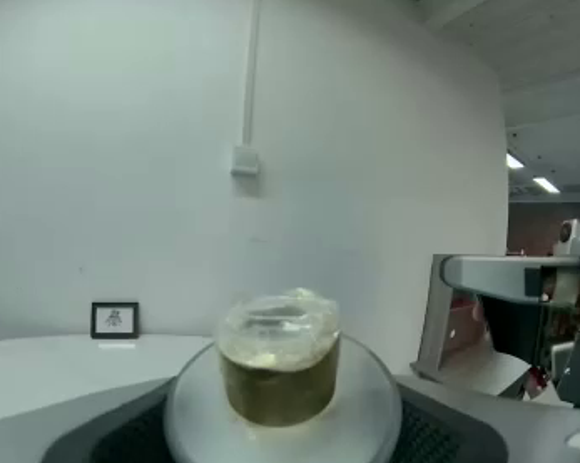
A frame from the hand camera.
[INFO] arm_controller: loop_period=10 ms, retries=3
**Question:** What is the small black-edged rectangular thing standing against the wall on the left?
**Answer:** A small framed picture.

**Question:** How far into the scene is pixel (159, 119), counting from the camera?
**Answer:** 29.8 in

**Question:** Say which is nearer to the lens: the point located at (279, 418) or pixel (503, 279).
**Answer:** The point located at (279, 418)

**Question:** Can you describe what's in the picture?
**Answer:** A clear container of brownish-green contents sits on a round pale surface in front of me, with a white wall, a small framed picture and some equipment on the right behind it.

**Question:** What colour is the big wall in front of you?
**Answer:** The wall is white.

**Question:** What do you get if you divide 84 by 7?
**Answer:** 84 divided by 7 is 12.

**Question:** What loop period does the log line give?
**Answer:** The loop period is 10 ms.

